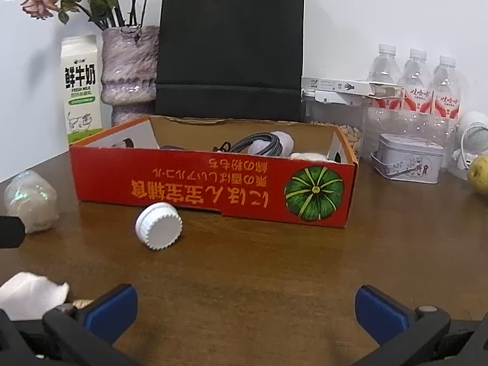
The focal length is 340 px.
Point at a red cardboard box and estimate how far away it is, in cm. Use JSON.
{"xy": [120, 164], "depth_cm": 35.2}
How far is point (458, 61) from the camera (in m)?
0.521
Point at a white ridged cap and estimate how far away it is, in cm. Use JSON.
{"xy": [157, 228], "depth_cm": 27.8}
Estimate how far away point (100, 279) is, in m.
0.246
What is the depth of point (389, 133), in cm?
54.5
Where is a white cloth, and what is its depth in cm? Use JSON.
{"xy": [25, 296], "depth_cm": 20.1}
